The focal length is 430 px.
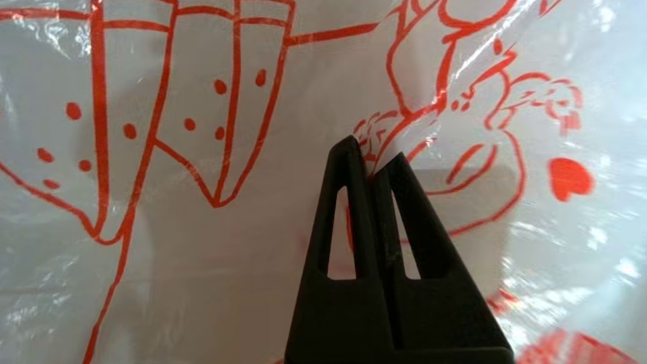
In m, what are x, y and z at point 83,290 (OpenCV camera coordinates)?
(-0.109, 0.049, 0.196)

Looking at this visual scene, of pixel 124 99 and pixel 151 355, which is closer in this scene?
pixel 124 99

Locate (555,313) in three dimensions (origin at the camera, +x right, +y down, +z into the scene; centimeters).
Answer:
(9.6, 5.4, 17.8)

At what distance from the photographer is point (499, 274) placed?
0.176 metres

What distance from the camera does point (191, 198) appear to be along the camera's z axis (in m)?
0.177

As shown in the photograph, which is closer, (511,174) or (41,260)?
(511,174)

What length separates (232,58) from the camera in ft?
0.495

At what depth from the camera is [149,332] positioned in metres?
0.195

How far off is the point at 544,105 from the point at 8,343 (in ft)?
0.843

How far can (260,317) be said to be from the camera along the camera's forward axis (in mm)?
184

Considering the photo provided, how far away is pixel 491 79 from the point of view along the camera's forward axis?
15.2 centimetres

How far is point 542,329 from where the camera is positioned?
0.178m

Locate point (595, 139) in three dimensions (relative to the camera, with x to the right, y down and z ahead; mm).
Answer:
(104, -16, 163)

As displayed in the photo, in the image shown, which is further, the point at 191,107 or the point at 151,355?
the point at 151,355

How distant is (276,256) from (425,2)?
111 mm

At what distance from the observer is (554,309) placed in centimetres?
17.8

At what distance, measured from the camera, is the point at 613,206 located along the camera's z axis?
0.168 m

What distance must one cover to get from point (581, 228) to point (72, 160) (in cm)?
20.7

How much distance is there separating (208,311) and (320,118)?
3.88 inches

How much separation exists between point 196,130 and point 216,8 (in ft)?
0.152

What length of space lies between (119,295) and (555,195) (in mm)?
190
